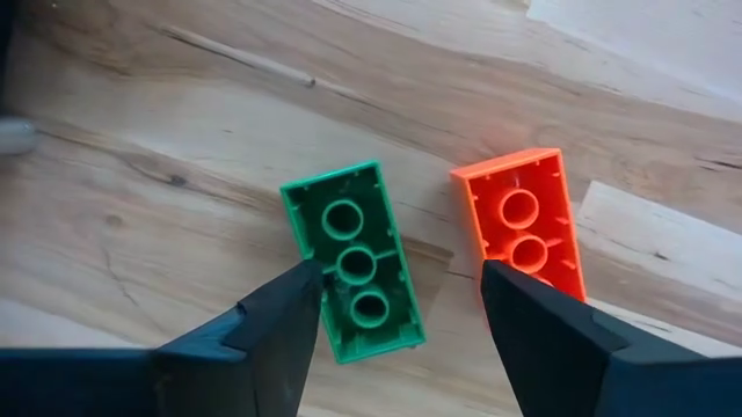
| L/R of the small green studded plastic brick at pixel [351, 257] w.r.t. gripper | Left. |
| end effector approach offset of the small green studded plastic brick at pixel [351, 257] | 20 millimeters. |
